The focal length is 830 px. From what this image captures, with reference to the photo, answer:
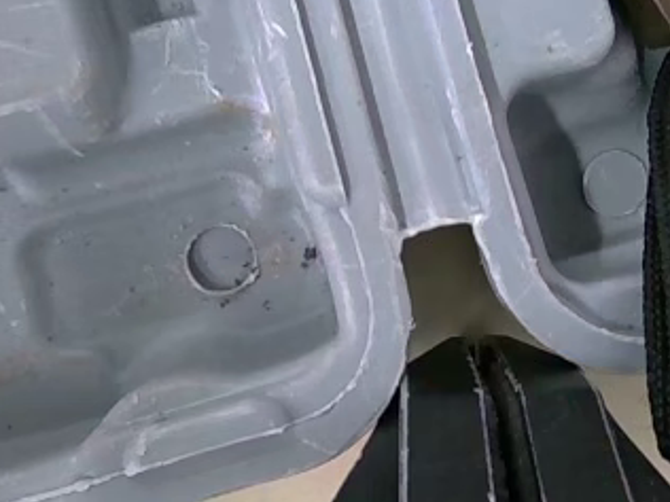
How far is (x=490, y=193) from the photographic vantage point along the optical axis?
3.33 inches

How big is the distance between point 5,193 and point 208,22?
0.03m

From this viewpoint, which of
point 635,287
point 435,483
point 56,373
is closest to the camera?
point 435,483

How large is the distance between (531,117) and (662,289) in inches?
1.12

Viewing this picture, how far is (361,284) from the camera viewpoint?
0.277 feet

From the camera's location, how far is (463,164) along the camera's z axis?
85 mm

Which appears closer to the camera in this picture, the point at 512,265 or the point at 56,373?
the point at 512,265

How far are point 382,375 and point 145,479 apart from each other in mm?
26

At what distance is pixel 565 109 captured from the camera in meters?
0.10

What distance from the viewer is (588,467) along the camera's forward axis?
6.7 centimetres

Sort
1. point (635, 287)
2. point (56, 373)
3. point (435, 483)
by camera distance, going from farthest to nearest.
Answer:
point (56, 373) → point (635, 287) → point (435, 483)

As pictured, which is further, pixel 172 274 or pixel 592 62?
pixel 172 274

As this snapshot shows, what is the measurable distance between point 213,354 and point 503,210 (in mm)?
42

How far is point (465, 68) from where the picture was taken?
0.09 metres

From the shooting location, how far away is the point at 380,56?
0.285ft

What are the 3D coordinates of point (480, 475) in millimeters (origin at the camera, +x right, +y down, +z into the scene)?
(12, 19, 67)

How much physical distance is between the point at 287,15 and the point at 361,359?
3.6 cm

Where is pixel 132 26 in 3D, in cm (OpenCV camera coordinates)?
(-2.4, -2.7, 10.5)

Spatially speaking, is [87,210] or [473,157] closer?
[473,157]

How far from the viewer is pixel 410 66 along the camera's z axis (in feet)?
0.28

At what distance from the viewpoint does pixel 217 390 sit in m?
0.09

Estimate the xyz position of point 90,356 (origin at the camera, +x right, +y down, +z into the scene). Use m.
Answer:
(-0.031, 0.014, 0.108)
